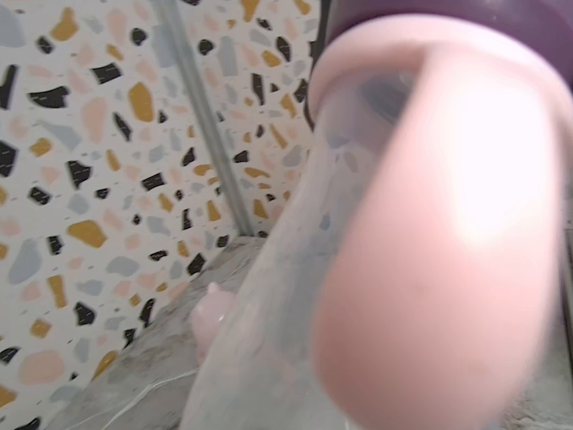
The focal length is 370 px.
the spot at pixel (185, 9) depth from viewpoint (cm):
81.5
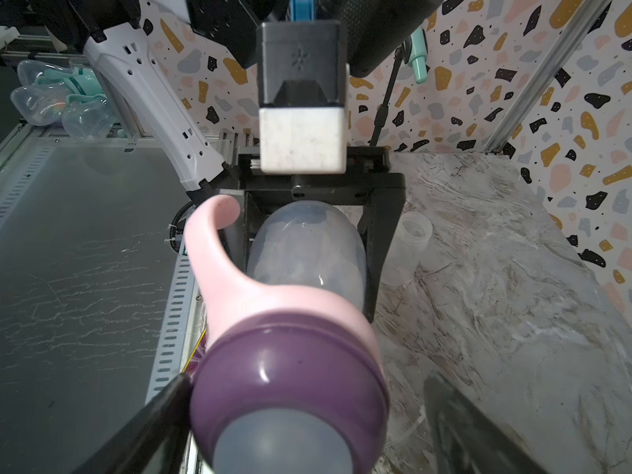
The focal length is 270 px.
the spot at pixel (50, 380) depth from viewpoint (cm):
36.9
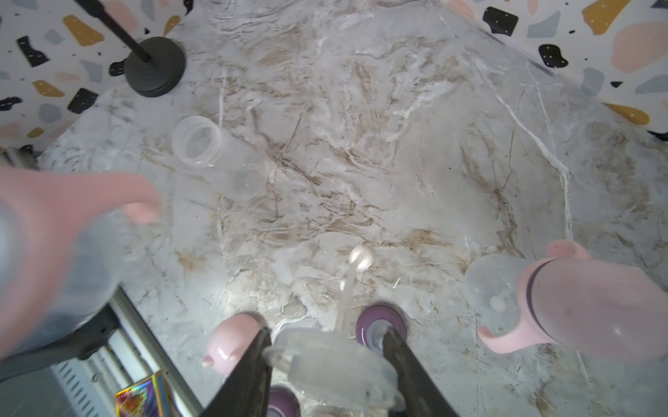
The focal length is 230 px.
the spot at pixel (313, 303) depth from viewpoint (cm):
34.2
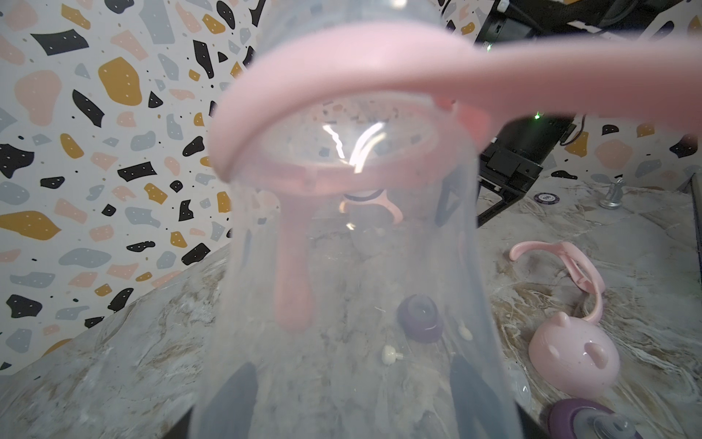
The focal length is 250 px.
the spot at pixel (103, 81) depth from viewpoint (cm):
39.2
